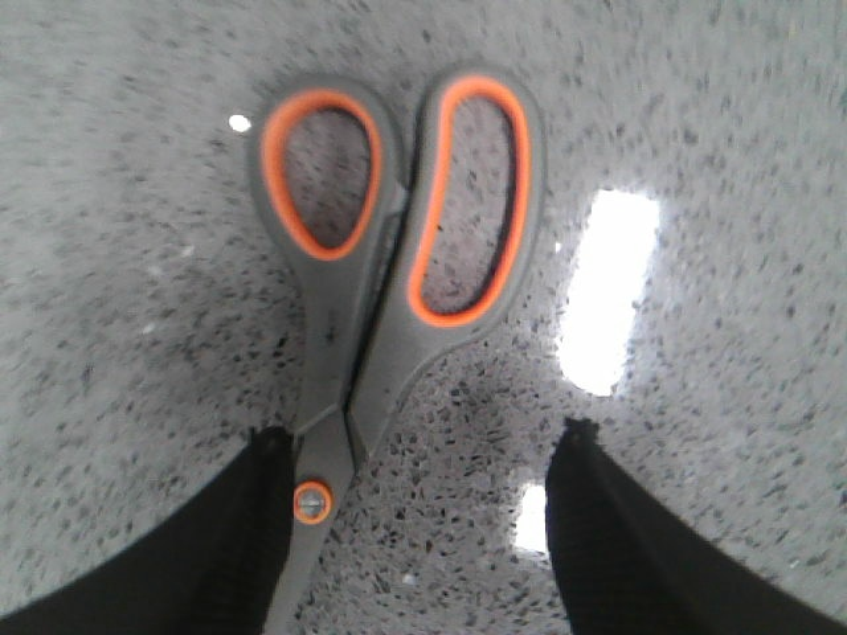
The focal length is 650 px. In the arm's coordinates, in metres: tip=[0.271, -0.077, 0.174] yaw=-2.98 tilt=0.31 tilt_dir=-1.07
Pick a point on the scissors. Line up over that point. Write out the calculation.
Scissors: at (368, 353)
Where the gripper would land: (441, 397)
Gap right in the picture ≈ -0.018 m
Gap up in the picture ≈ 0.013 m
Picture right, in the arm's axes = (cos(yaw), sin(yaw)) = (cos(-2.98), sin(-2.98)) = (-0.987, -0.161)
Picture up, in the arm's axes = (-sin(yaw), cos(yaw)) = (0.161, -0.987)
Move = gap right * picture right + gap up * picture up = -0.018 * (-0.987, -0.161) + 0.013 * (0.161, -0.987) = (0.020, -0.010) m
New position = tip + move = (0.271, -0.077) + (0.020, -0.010) = (0.291, -0.087) m
Length of the move = sqrt(0.020^2 + (-0.010)^2) = 0.022 m
Lined up before the move (within 0.02 m)? 0.022 >= 0.02, so no
